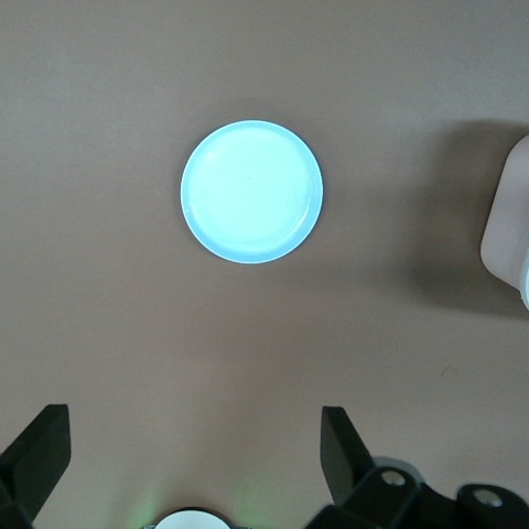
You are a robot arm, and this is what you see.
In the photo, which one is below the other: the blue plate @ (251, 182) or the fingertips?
the fingertips
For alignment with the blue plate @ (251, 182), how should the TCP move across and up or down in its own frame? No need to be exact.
right by 5 centimeters / up by 14 centimeters
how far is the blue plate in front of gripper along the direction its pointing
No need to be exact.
about 41 centimeters
